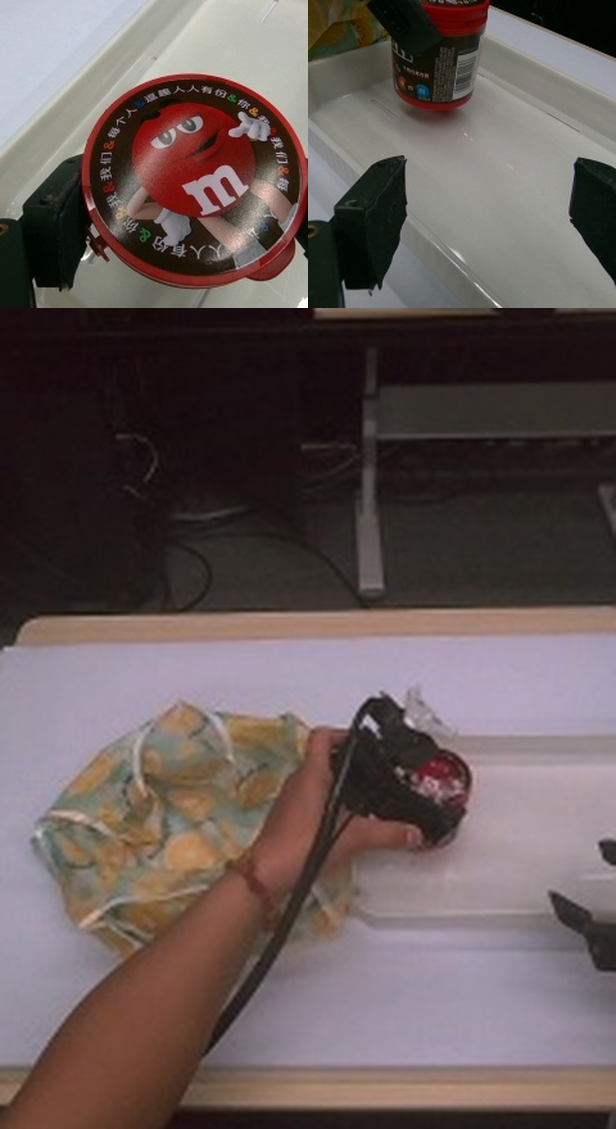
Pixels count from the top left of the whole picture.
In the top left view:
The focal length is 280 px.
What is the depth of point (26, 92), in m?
0.227
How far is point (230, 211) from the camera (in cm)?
6.5
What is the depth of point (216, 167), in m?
0.069
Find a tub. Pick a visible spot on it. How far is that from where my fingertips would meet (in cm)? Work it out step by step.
Where the fingertips would meet: at (186, 172), depth ≈ 11.4 cm
Tub: at (195, 176), depth ≈ 6.8 cm
Ahead = object depth - fingertip depth = 6.8 - 11.4 = -4.6 cm
Right of the fingertips ≈ -0.2 cm
Down from the fingertips ≈ -0.2 cm
Total distance = sqrt(ahead^2 + right^2 + down^2) = sqrt((-4.6)^2 + (-0.2)^2 + (-0.2)^2) = 4.6 cm
